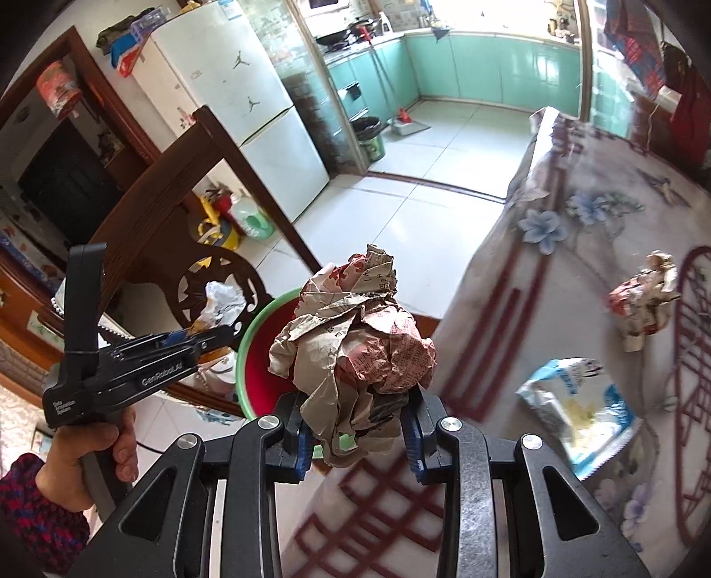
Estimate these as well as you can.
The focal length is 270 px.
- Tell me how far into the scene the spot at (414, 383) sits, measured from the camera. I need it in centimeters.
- The camera is 9 cm from the spot at (414, 383).
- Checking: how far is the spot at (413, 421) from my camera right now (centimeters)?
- Depth: 8 cm.
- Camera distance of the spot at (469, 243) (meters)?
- 1.14 m.
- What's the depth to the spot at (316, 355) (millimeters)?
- Roughly 91 mm.
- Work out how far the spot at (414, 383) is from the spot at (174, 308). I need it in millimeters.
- Around 410 mm.
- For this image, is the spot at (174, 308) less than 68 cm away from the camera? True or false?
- true
